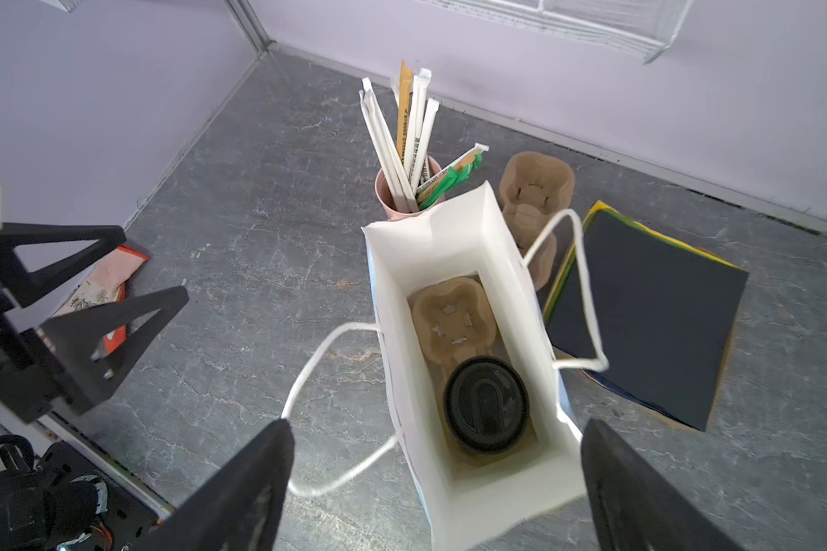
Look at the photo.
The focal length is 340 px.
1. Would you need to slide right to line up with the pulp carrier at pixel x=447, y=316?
yep
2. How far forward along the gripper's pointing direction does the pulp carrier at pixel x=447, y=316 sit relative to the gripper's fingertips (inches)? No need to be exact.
13 in
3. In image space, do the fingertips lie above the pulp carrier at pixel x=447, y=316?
nope
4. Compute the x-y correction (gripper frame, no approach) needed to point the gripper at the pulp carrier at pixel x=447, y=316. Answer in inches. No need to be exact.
right 1 in / down 8 in
